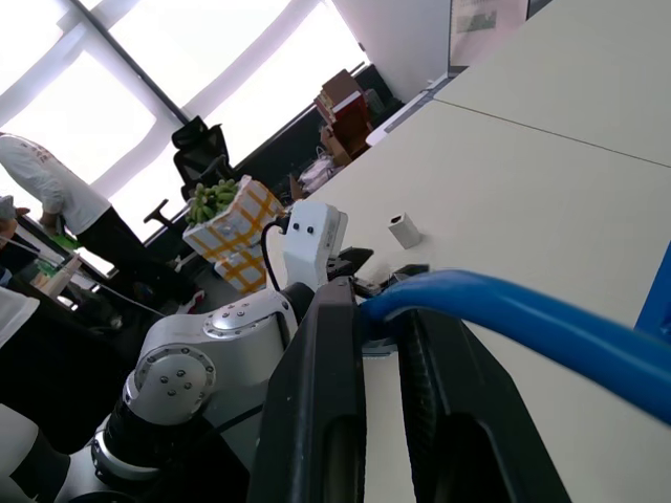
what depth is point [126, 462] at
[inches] Its depth is about 11.3 in.
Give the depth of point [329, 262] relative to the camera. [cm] The depth is 35.4 cm.
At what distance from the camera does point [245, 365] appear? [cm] The depth is 27.8 cm.
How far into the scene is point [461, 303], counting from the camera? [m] Depth: 0.060 m.
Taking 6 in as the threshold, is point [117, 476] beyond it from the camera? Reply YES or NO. YES
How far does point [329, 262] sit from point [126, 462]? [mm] Roughly 211 mm.
